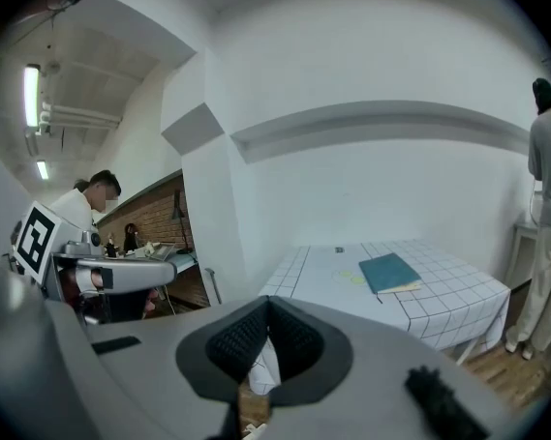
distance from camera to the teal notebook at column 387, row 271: 0.421 metres.
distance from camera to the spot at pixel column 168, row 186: 1.072 metres.
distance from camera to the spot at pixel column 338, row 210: 0.776 metres.
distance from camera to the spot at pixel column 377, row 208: 0.709 metres.
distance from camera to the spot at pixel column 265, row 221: 0.911 metres.
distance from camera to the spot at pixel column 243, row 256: 0.775 metres.
